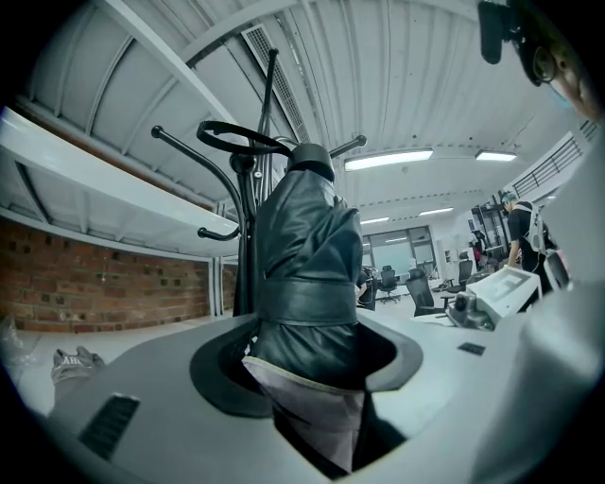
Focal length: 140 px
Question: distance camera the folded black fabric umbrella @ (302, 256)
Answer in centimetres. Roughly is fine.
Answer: 8 centimetres.

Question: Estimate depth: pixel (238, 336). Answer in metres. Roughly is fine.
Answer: 0.07 metres.

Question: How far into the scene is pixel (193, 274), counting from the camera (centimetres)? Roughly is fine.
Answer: 80 centimetres.

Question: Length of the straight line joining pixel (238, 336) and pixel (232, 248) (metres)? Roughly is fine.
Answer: 0.65 metres.

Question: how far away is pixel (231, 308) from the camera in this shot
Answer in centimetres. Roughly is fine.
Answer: 108 centimetres.

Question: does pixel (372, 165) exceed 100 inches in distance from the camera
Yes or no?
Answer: No.

